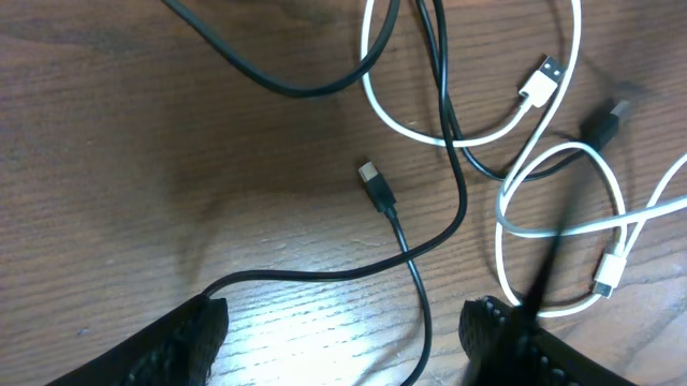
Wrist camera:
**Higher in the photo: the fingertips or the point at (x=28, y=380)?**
the fingertips

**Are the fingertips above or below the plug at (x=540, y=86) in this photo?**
below

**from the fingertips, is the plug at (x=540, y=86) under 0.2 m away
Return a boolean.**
true

